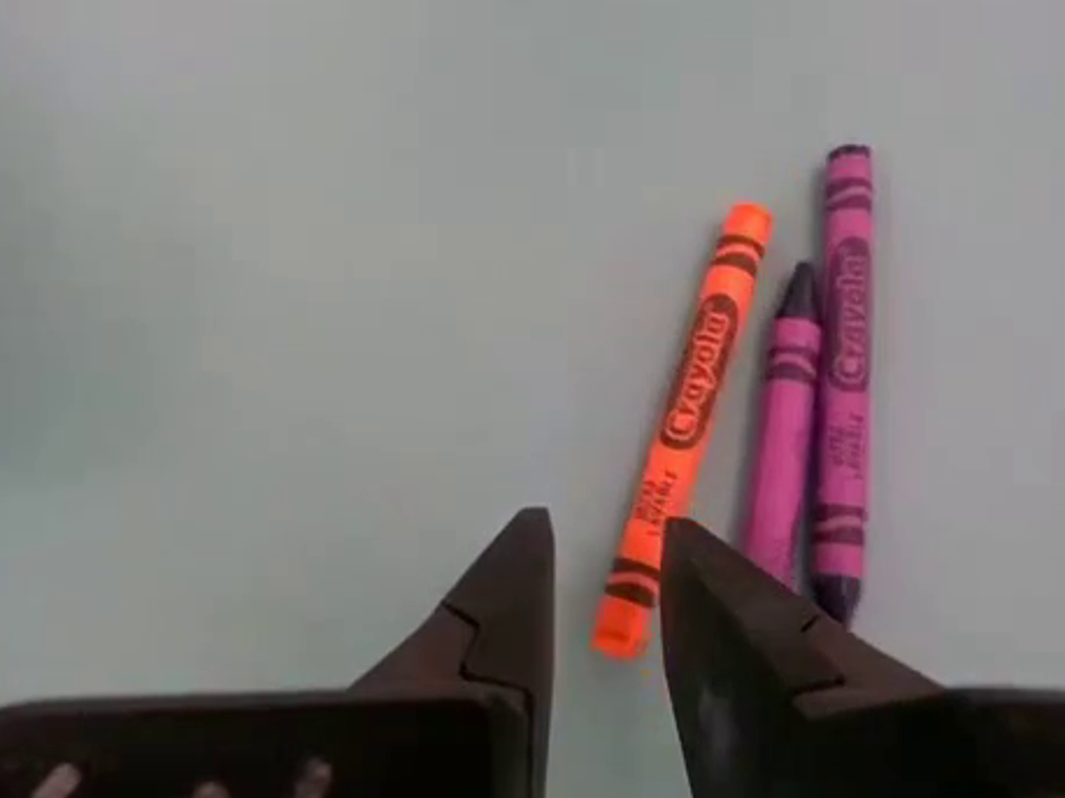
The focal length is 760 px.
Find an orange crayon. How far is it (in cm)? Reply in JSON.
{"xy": [666, 485], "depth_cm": 12.1}
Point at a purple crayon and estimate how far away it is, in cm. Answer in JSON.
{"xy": [791, 375], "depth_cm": 12.5}
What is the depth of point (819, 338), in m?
0.129
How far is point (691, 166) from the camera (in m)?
0.141
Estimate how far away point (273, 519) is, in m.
0.124
